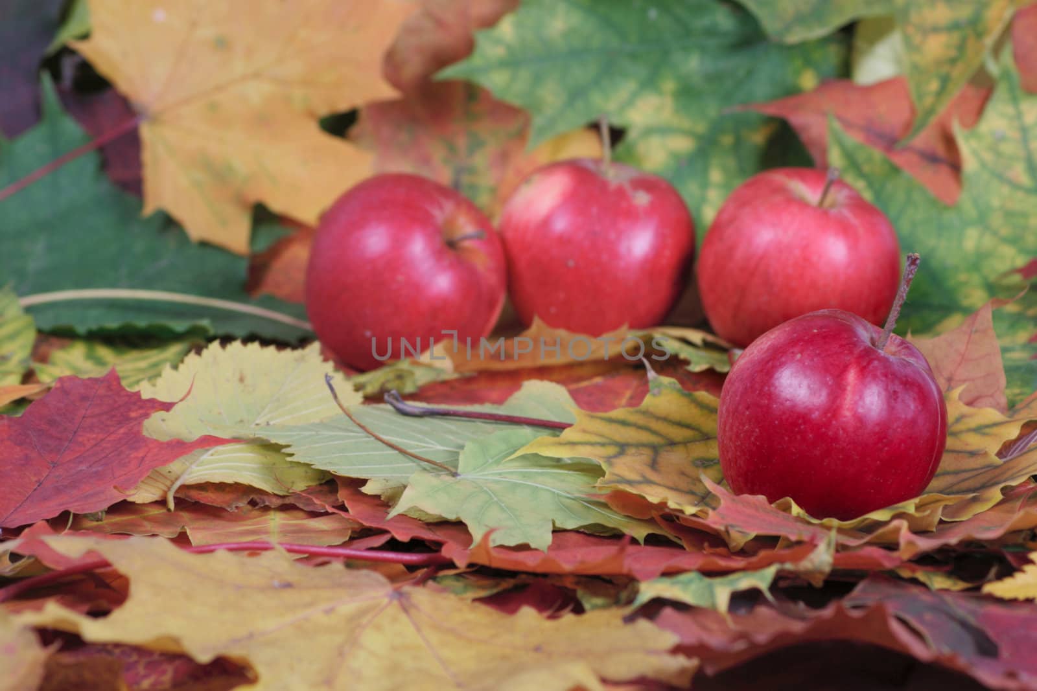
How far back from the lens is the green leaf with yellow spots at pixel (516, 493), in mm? 397 millimeters
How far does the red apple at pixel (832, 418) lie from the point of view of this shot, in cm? 37.1 centimeters
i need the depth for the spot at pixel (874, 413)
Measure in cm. 36.9 centimeters
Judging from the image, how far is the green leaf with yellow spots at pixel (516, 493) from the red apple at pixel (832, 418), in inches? 3.5 inches
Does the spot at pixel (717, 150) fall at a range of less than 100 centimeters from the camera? yes
